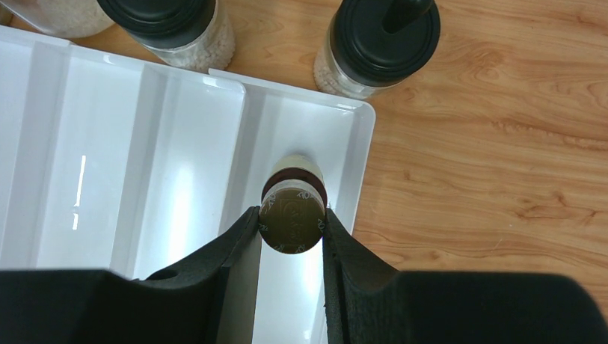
Give the depth of pixel (542, 257) relative to the camera. Use mm.
Answer:
320 mm
Let me know the depth of pixel (398, 96). Use mm.
Answer:
298 mm
How far is pixel (461, 126) from pixel (355, 155) in mm?
Answer:
113 mm
Along the viewing direction, how far away is pixel (461, 126) in mm?
Answer:
305 mm
Estimate the real-world distance between pixel (101, 197) and pixel (584, 52). Use mm.
Answer:
471 mm
